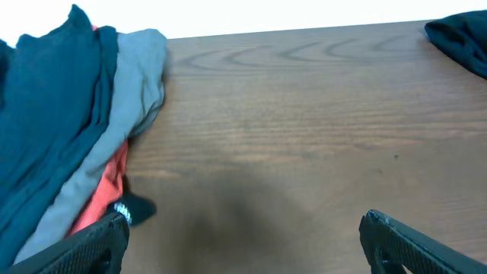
The separation between the fingertips and the fabric at (109,191) measures 21.6 centimetres.
Looking down the gripper's axis, the fingertips are behind the cloth at (138,83) by 28.7 centimetres.
The side offset from the fingertips to the cloth at (138,83) works out to 15.7 centimetres to the left.
